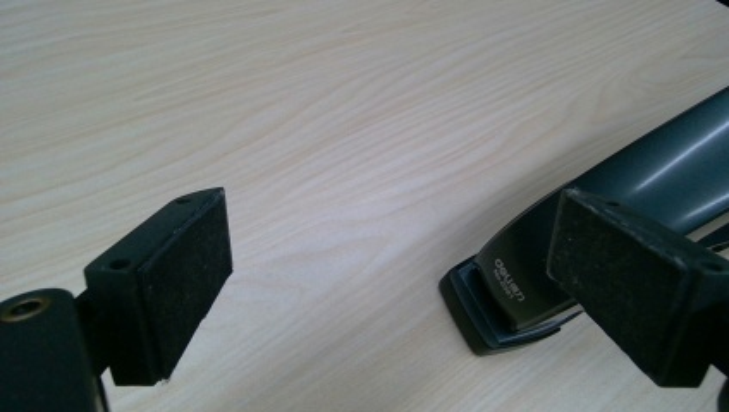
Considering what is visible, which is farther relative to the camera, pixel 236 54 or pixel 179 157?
pixel 236 54

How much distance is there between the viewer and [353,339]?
191 millimetres

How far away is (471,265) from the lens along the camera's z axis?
0.654ft

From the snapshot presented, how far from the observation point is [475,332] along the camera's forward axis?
186 mm

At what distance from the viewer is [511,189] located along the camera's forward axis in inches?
9.88

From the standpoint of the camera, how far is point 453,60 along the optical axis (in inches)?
12.68

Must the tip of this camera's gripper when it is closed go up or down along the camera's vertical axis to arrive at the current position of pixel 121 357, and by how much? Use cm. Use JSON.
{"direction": "down", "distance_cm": 2.6}

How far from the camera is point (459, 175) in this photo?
25.4 centimetres

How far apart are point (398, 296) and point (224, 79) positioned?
21.0 centimetres

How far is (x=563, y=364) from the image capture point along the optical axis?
0.629ft

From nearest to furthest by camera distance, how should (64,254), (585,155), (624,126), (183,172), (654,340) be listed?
(654,340)
(64,254)
(183,172)
(585,155)
(624,126)

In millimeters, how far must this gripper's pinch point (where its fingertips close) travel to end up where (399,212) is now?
123

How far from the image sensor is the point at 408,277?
211 millimetres

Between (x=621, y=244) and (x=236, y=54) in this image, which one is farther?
(x=236, y=54)

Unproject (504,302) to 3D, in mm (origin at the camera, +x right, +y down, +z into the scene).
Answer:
(67, 46, 177)

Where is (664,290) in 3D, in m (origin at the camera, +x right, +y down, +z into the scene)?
(0.054, 0.015, 0.066)

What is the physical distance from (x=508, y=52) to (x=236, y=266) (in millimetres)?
295

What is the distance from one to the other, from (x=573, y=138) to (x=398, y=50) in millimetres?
160

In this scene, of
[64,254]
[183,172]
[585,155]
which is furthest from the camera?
[585,155]

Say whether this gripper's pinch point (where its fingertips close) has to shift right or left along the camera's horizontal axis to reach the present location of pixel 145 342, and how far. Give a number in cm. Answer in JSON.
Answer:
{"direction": "left", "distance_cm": 4.9}

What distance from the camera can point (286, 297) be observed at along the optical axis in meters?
0.199

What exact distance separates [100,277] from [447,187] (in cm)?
21.1

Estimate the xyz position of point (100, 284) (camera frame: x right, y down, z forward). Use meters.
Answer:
(-0.045, 0.013, 0.063)

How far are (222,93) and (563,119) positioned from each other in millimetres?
264

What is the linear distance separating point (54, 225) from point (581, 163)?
13.46 inches

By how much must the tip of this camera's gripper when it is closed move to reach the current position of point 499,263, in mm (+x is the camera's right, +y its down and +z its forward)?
(54, 25, 64)
